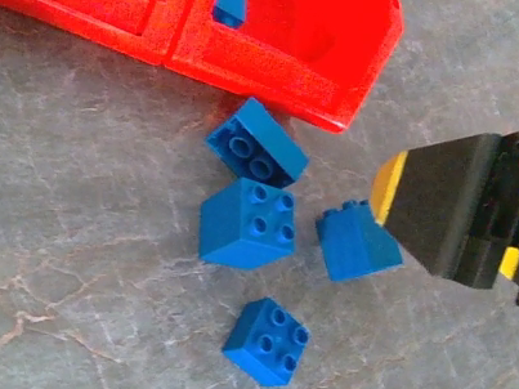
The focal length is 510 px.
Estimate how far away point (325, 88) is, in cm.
28.6
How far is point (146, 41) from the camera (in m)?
0.233
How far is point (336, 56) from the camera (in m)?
0.310
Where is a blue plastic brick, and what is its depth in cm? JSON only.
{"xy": [267, 343], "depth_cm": 24.3}
